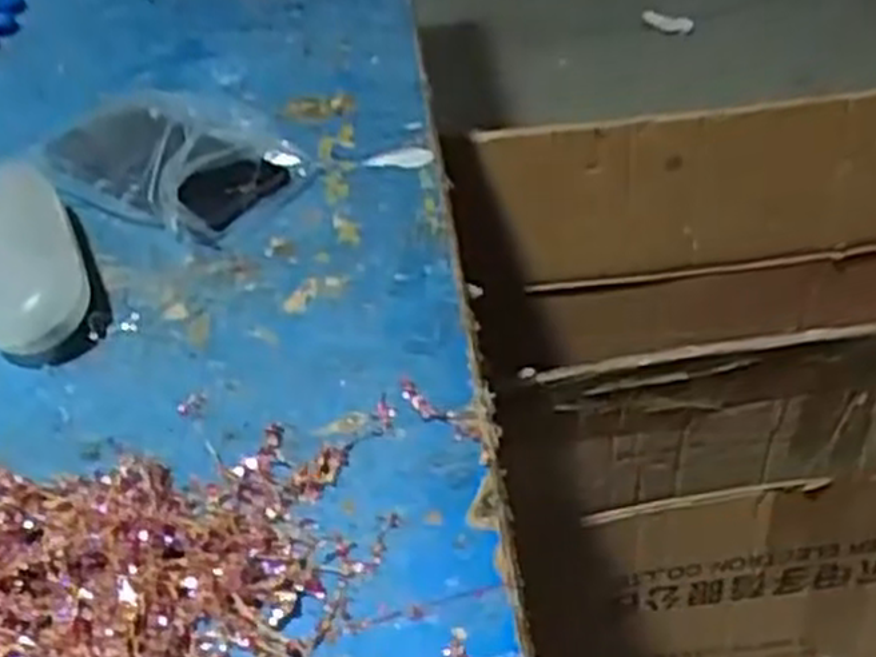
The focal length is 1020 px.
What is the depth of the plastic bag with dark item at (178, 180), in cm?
64.6
